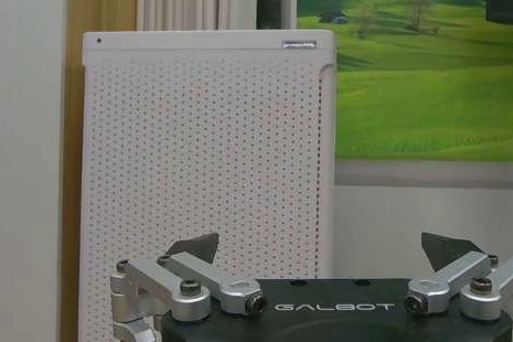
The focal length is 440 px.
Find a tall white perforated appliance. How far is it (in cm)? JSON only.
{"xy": [210, 124], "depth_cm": 92.3}
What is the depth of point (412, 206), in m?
1.388
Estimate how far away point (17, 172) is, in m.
1.025
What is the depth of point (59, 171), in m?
1.011
